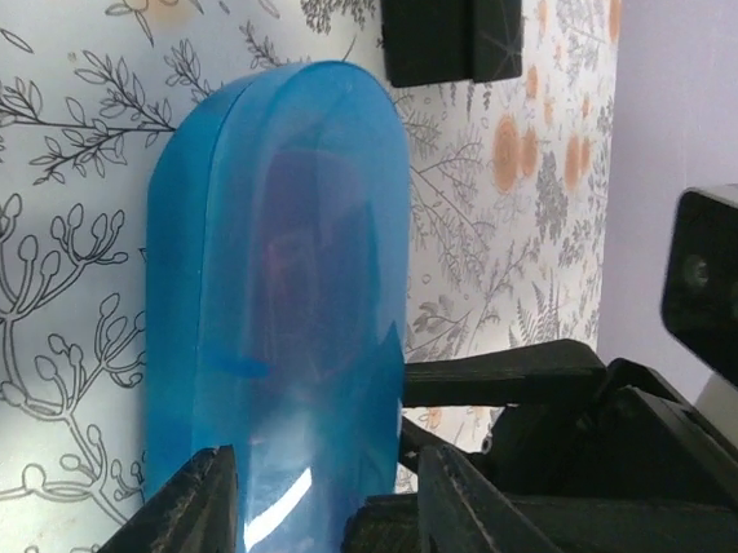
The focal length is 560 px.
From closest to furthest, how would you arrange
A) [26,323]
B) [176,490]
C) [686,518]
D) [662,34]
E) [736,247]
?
[176,490] < [26,323] < [686,518] < [736,247] < [662,34]

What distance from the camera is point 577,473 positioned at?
0.587 ft

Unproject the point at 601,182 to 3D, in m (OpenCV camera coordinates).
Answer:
(0.209, -0.085, 0.527)

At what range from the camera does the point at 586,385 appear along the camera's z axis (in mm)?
172

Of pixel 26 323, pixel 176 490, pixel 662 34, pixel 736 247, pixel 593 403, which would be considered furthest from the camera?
pixel 662 34

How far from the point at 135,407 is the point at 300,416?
0.123 ft

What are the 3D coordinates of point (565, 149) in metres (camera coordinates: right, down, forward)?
(0.138, -0.091, 0.411)

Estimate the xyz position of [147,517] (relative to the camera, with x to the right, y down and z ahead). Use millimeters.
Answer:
(-27, 29, 66)

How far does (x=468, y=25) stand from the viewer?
6.85 inches

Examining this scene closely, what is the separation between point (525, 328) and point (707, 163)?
31.8 cm

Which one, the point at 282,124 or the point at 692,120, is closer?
the point at 282,124

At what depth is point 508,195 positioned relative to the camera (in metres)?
0.318

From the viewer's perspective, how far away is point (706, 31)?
53.6 centimetres

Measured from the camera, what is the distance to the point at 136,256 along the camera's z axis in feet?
0.382

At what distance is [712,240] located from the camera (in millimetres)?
147

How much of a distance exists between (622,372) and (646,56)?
1.586ft

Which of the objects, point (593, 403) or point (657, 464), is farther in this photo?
point (593, 403)

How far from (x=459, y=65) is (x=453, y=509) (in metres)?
0.144

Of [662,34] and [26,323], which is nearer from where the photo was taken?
[26,323]

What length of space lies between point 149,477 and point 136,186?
6.3 cm

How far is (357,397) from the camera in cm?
13.2

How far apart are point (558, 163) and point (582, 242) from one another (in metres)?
0.111

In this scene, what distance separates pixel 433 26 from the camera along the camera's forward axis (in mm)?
178
